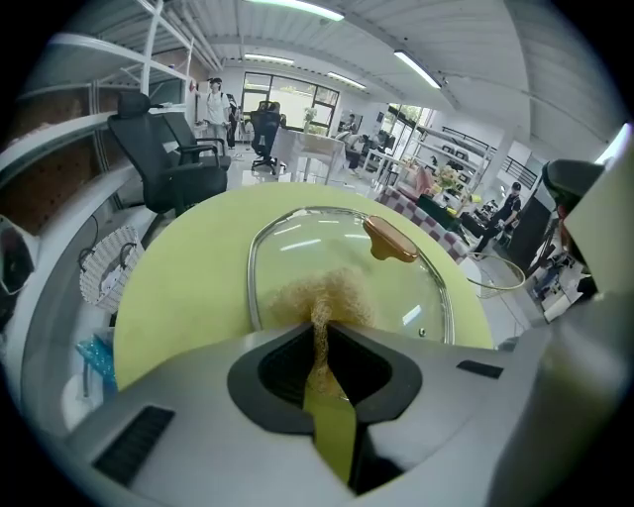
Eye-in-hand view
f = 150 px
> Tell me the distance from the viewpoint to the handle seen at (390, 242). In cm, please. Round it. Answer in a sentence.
The handle seen at (390, 242) appears at a camera distance of 15 cm.
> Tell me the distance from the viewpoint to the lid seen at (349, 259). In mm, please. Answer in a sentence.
The lid seen at (349, 259) is at a depth of 214 mm.
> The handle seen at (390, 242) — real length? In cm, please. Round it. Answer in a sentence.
Measured along its longest side, the handle seen at (390, 242) is about 6 cm.
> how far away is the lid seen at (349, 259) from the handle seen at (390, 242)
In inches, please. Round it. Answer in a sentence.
The segment joining the handle seen at (390, 242) and the lid seen at (349, 259) has a length of 3 in.
